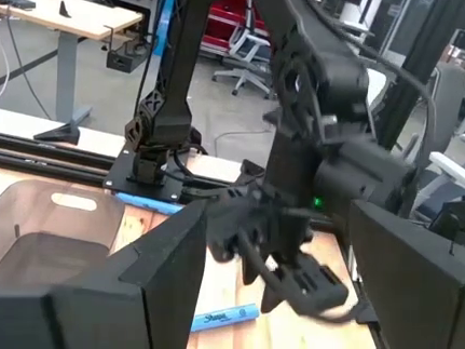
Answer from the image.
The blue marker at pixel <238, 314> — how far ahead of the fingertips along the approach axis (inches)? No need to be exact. Approx. 10 in
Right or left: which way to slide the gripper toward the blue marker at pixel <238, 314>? Left
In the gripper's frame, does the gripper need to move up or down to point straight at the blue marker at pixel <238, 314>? Down
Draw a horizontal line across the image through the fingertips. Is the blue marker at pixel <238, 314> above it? No
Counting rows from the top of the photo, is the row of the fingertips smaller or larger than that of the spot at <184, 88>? Larger
